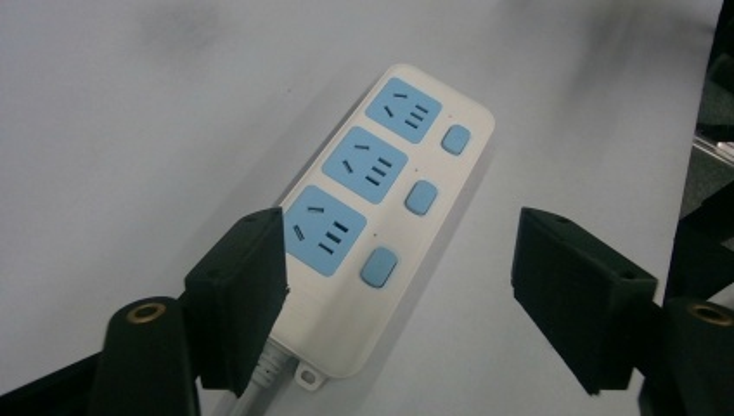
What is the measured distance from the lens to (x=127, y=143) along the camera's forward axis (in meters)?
0.211

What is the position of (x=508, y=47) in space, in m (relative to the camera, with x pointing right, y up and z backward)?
(0.106, 0.120, -0.280)

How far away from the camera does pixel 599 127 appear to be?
262 mm

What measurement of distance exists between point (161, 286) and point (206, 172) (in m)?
0.065

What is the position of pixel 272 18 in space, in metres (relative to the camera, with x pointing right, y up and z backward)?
(-0.066, 0.132, -0.260)

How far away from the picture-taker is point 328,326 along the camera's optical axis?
161mm

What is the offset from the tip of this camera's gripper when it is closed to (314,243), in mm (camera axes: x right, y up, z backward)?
(-34, -9, -60)

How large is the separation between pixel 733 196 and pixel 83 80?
24.41 inches

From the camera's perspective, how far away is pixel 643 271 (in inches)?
2.68

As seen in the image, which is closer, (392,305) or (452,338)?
(392,305)

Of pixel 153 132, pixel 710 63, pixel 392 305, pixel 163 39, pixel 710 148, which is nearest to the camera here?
pixel 392 305

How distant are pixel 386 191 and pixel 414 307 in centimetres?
6.3

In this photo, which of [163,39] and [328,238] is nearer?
[328,238]

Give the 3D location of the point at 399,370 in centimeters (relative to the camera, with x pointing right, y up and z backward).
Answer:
(1.6, -7.9, -18.4)

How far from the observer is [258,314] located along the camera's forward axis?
80 millimetres

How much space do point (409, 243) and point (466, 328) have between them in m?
0.058

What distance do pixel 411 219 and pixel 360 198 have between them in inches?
1.04

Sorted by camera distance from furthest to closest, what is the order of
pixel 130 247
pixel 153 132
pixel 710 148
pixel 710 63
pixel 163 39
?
pixel 710 148, pixel 710 63, pixel 163 39, pixel 153 132, pixel 130 247

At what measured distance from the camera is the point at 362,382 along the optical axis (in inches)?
7.09

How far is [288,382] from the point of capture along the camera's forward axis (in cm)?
17.6

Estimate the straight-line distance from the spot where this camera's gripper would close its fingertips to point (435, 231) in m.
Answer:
0.074

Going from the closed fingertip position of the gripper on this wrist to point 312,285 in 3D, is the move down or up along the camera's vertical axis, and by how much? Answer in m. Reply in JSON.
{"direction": "down", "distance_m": 0.026}

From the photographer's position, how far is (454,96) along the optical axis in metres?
0.217

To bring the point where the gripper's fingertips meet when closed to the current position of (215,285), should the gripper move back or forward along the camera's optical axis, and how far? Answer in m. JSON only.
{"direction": "back", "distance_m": 0.047}

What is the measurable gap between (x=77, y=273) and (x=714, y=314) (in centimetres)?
23.3

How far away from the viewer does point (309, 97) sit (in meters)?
0.239
